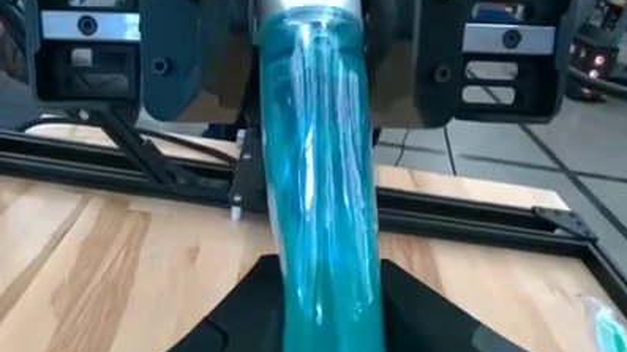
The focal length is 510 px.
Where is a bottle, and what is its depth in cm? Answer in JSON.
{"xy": [315, 95], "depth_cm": 9.7}
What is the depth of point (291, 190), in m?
0.094
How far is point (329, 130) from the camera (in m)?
0.095
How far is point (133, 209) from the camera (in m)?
0.569
